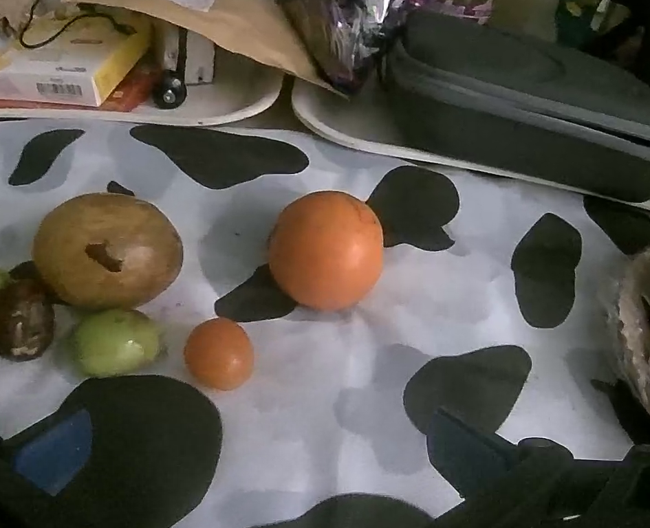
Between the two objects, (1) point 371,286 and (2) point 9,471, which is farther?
(1) point 371,286

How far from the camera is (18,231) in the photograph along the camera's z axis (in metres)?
0.237

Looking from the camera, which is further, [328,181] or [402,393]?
[328,181]

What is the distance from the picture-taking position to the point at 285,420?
7.47 inches

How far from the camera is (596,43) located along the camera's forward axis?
0.387 metres

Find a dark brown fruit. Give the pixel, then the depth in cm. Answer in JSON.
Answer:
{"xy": [22, 320], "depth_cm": 18.1}

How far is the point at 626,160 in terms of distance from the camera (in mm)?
284

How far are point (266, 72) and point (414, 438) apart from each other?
295mm

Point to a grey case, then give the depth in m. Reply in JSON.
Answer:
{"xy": [529, 110], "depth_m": 0.275}

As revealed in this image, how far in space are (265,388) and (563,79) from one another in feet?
0.820

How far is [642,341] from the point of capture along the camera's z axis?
0.213 m

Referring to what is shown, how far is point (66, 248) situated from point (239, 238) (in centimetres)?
9.2

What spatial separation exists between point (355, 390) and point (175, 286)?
95mm

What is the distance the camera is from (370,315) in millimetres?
229

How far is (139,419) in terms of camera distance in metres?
0.182

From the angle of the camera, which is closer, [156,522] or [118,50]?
[156,522]

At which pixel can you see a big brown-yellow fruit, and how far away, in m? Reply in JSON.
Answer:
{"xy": [108, 251], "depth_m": 0.184}

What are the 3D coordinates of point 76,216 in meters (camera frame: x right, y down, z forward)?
(-0.098, -0.020, 0.187)

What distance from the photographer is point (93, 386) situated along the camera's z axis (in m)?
0.188

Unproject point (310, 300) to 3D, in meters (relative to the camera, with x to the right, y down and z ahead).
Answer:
(-0.006, 0.016, 0.218)
